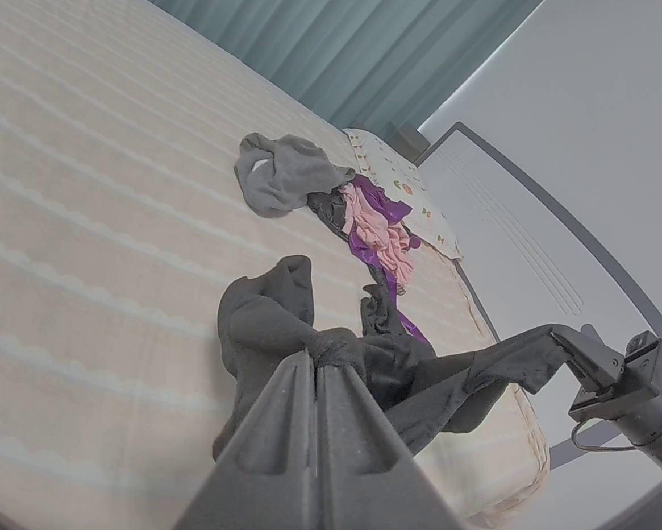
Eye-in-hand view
The range from the camera to point 504,82 is 124.7 cm.
Straight-line distance, point 493,392 to point 504,82: 166.5 cm.
Relative to the camera, point 493,392 sits at a depth of 23.7 cm.
Point 144,320 appears at a camera distance of 26.3 cm.
Comparing point 423,152 and point 518,120, the more distant object is point 423,152.
